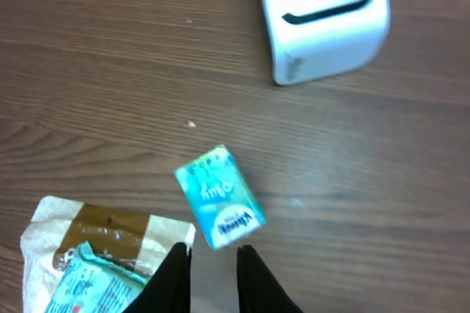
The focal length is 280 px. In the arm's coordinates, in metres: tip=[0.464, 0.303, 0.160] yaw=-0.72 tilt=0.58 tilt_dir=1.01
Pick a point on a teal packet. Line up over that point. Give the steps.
Teal packet: pixel (219, 196)
Where the gripper would land: (239, 221)
Gap right in the picture ≈ -0.016 m
Gap up in the picture ≈ 0.021 m
Picture right, in the arm's axes = (cos(yaw), sin(yaw)) = (cos(-0.72), sin(-0.72)) = (0.752, -0.659)
Picture up, in the arm's axes = (-sin(yaw), cos(yaw)) = (0.659, 0.752)
Move = gap right × picture right + gap up × picture up = -0.016 × (0.752, -0.659) + 0.021 × (0.659, 0.752) = (0.002, 0.026) m
Goal = tip + move = (0.464, 0.303) + (0.002, 0.026) = (0.466, 0.329) m
Distance to move = √(0.002² + 0.026²) = 0.026 m
Lined up to begin with (within 0.02 m)? 0.026 ≥ 0.02, so no
